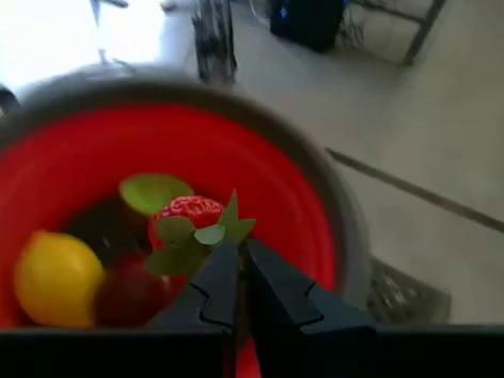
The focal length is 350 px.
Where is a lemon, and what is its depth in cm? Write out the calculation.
Location: (59, 267)
Opposite edges: (14, 270), (96, 289)
Span in pixels = √((96 − 14)² + (289 − 270)²) = 84 px
Real span ≈ 4.4 cm
Depth = focal length × real span / span in pixels = 350 × 4.4 / 84 = 18.3 cm
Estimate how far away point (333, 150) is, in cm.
178.7
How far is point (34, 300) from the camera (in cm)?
16.8
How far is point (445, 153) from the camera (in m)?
1.837
